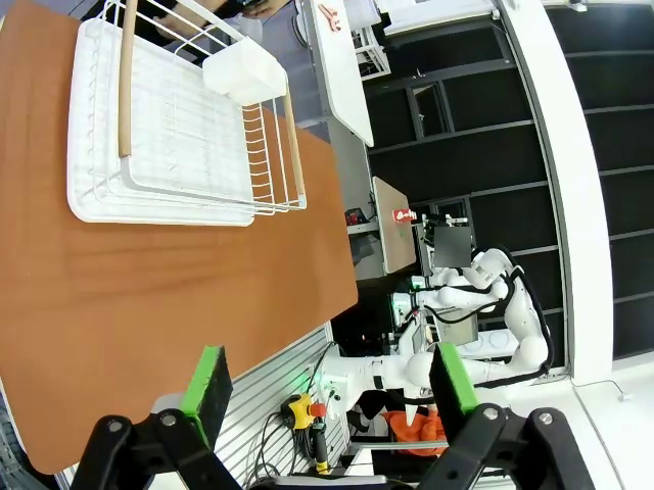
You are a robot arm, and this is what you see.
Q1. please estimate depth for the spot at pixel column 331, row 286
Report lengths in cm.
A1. 112.0 cm.

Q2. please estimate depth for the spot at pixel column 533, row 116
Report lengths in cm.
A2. 430.6 cm.

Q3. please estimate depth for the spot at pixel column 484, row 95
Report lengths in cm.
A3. 454.9 cm.

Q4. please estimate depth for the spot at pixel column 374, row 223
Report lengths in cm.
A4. 226.1 cm.

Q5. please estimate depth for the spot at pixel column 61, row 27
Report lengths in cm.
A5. 34.6 cm.

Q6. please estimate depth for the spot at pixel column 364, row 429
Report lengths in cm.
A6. 269.7 cm.

